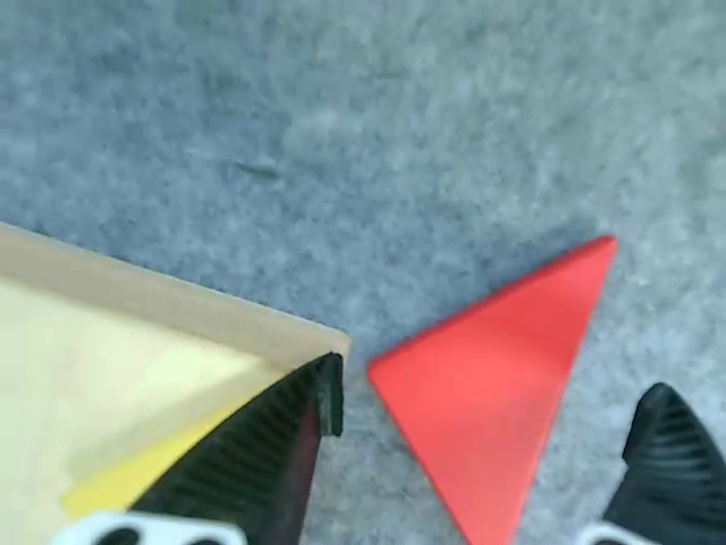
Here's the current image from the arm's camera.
| depth at the red triangle at 499,376 | 12.7 centimeters. |
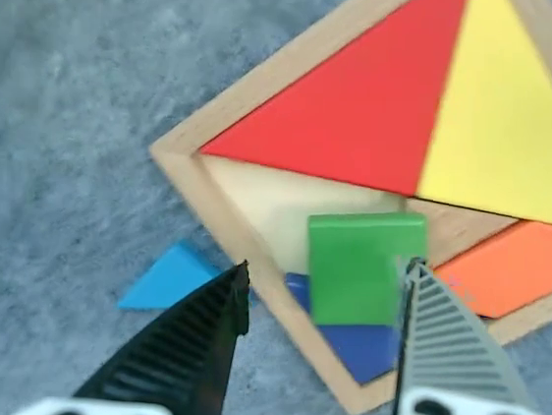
| depth at the light blue triangle at 173,279 | 15.3 centimeters. |
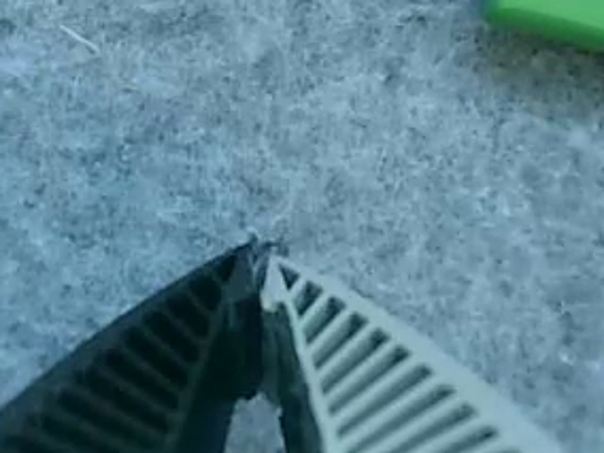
| depth at the point at 551,158 | 13.2 centimeters. |
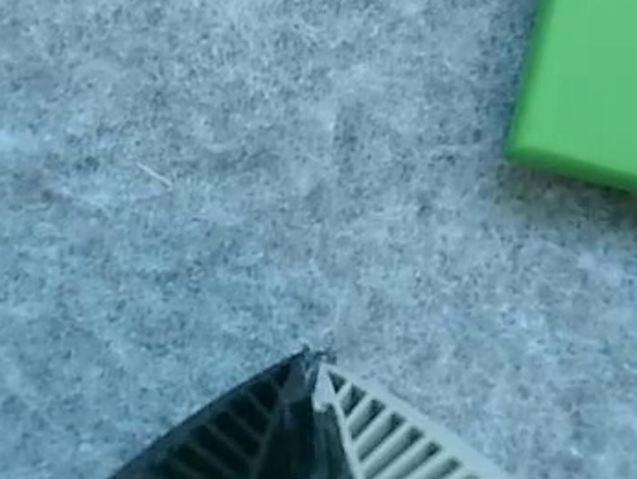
| depth at the point at 266,205 | 13.5 centimeters. |
